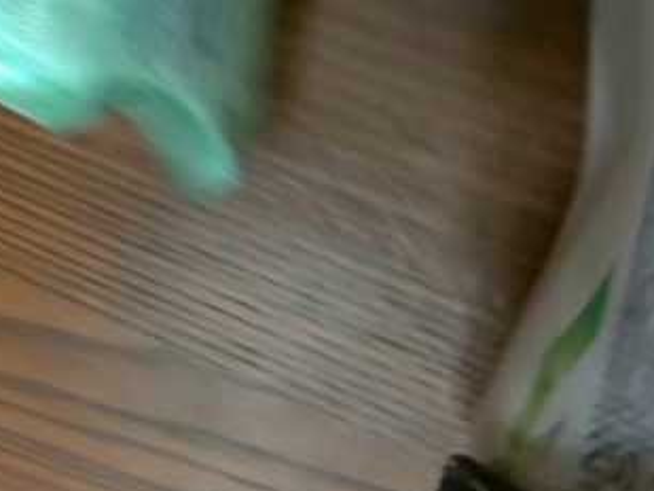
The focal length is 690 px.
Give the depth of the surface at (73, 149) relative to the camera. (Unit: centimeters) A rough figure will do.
Somewhere near 13 cm.

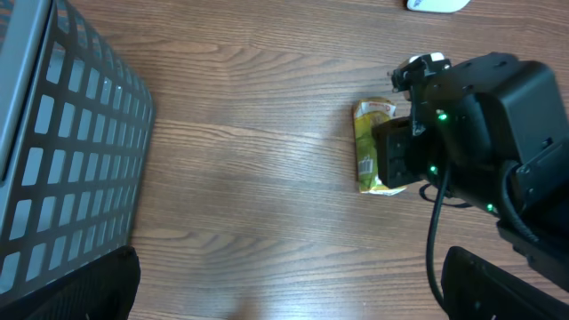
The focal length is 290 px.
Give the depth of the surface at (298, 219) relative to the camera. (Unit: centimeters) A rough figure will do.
Somewhere near 43 cm.

